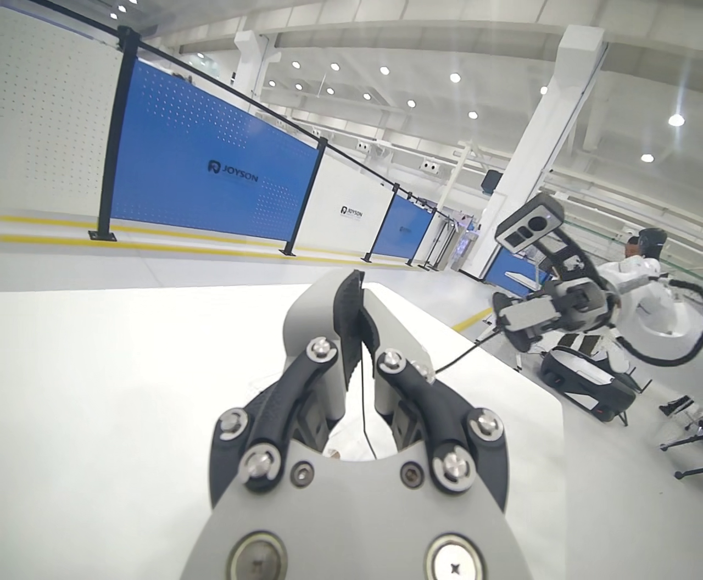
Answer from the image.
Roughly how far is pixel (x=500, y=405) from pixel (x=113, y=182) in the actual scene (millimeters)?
approx 2204 mm
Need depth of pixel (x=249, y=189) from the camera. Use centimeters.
It's about 219.2 cm away.
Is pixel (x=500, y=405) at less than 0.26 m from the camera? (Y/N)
N
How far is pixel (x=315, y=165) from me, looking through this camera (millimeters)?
2587 mm.
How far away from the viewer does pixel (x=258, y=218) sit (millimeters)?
The depth is 2387 mm.
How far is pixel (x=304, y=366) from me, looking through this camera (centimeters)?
Estimated at 8.3 cm.
